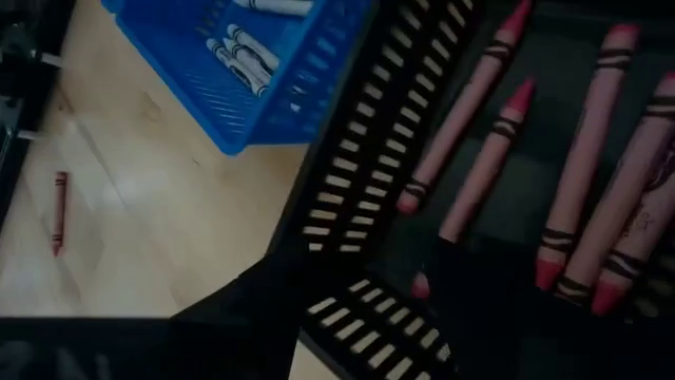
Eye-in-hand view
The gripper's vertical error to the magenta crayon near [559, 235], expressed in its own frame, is 0.005 m up.
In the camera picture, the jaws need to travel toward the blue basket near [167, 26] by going up.
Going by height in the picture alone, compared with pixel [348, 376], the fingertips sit higher.
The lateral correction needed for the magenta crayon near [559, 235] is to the right.
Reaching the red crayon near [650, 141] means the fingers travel 0.080 m to the right, 0.036 m up and 0.001 m forward.
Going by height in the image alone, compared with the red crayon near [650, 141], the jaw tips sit lower.
